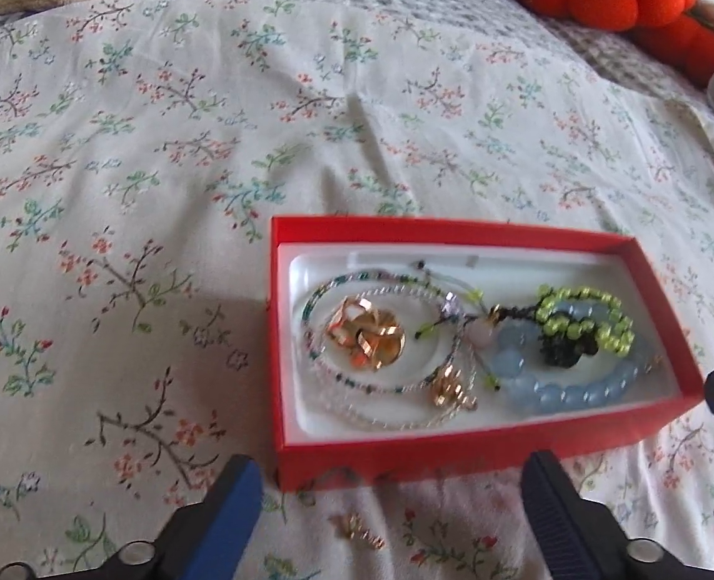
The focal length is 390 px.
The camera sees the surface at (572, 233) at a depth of one hundred ninety-eight millimetres.
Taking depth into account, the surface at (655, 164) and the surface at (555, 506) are four hundred seventy-one millimetres apart.
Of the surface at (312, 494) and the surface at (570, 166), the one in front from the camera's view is the surface at (312, 494).
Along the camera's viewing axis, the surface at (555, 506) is eighty-one millimetres out.
